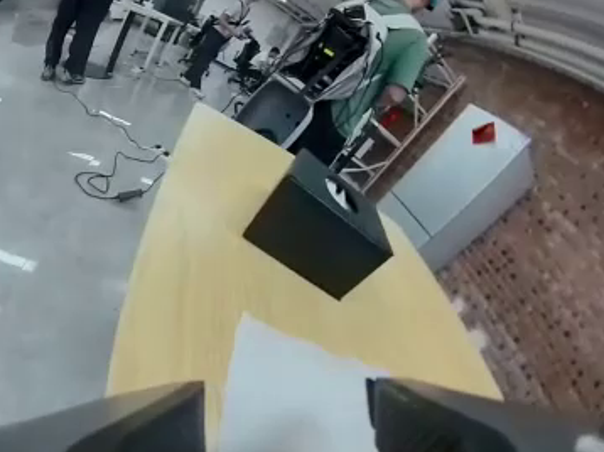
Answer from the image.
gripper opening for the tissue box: 0.113 m.
